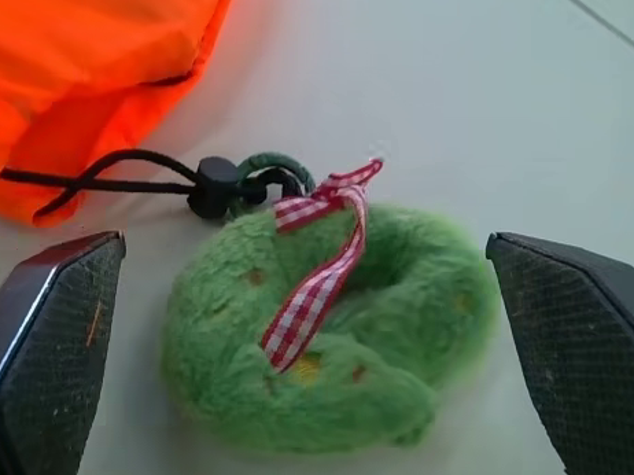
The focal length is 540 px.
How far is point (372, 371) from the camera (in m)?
0.095
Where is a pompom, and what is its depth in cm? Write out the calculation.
Location: (328, 339)
Edges: (162, 336), (494, 323)
Span in the image = sqrt((494 - 162)^2 + (336 - 323)^2) = 332 px
Real span ≈ 6.4 cm
Depth = focal length * real span / span in the image = 540 * 6.4 / 332 = 10.4 cm
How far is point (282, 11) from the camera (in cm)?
18.5
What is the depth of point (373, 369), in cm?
9.5
